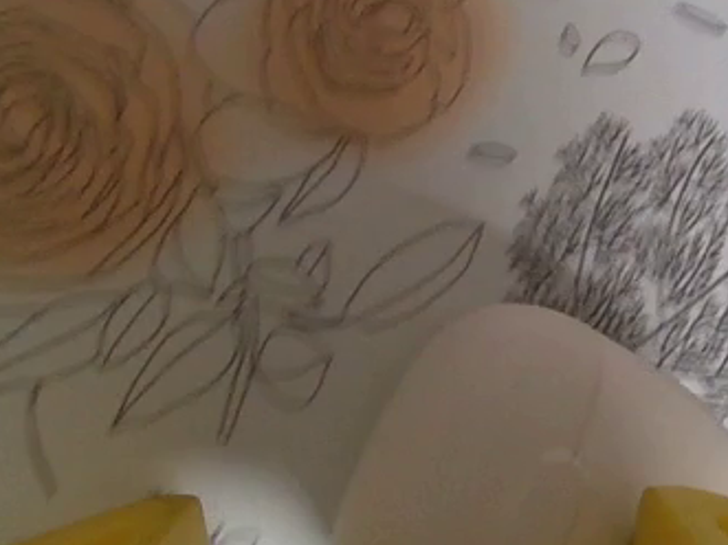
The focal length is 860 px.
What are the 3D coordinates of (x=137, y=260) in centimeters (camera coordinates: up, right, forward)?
(0.2, -2.6, 10.2)

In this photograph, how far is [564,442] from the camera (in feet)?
0.303

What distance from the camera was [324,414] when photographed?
10.8cm

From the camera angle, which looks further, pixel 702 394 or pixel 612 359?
pixel 702 394

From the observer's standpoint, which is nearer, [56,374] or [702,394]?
[56,374]

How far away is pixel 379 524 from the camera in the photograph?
3.67 inches

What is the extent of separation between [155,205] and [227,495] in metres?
0.036

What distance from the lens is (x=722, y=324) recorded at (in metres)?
0.121

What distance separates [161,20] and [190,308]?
34mm

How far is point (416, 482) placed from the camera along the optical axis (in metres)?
0.093

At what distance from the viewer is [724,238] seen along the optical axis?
120 mm

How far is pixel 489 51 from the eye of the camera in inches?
4.32

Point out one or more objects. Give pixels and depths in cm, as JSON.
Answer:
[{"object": "charging case", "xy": [509, 504], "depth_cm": 9.1}]

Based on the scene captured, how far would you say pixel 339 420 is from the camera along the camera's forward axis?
0.109 m

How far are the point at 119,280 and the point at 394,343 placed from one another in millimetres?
34

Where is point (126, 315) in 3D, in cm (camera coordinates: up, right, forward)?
(-0.5, -2.8, 10.2)

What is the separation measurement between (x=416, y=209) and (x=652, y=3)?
4.5 cm
